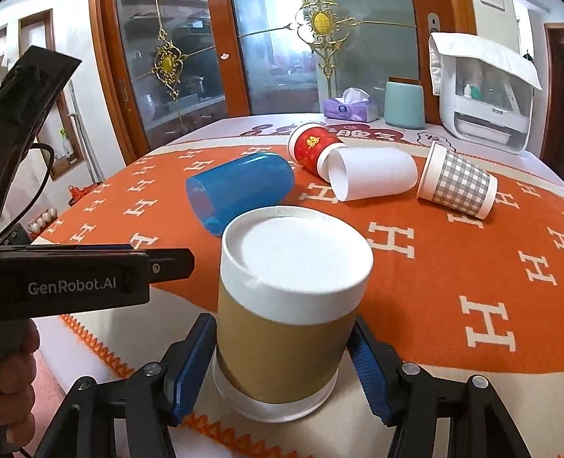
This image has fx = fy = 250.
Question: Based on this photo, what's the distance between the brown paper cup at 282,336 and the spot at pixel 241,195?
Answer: 181mm

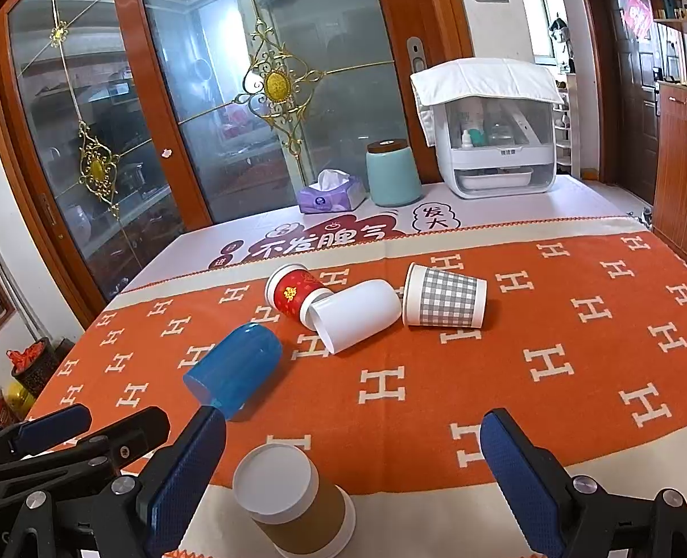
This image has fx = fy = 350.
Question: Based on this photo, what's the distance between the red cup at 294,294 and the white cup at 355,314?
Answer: 91mm

